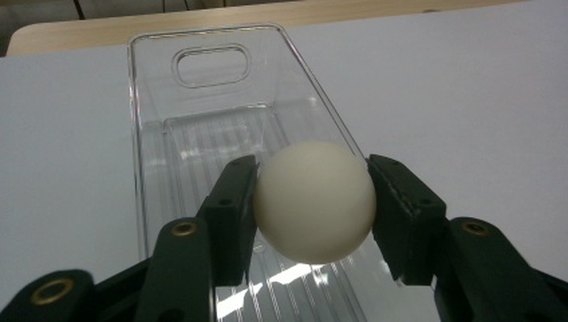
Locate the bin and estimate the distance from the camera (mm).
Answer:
(201,126), 237 mm

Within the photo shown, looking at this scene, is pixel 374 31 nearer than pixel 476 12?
Yes

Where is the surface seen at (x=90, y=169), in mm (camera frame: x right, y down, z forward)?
(-138, 6, 206)

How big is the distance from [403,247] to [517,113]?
0.305m

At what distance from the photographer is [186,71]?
210 mm

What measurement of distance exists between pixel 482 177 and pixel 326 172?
0.715ft

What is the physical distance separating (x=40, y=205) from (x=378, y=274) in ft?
0.725

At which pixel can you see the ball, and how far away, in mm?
[315, 201], 75 mm

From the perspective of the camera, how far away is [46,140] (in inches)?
8.57

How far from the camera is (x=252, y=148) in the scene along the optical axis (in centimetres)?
23.0

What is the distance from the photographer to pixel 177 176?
0.685 feet

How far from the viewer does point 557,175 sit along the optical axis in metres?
0.242

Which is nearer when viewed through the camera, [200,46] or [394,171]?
[394,171]

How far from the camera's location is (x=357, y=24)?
356mm

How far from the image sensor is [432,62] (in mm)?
323

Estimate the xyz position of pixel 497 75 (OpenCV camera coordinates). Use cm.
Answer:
(23.6, -9.4, 31.9)

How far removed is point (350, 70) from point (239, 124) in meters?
0.136

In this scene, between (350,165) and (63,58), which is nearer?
(350,165)

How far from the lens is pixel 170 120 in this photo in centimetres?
23.7
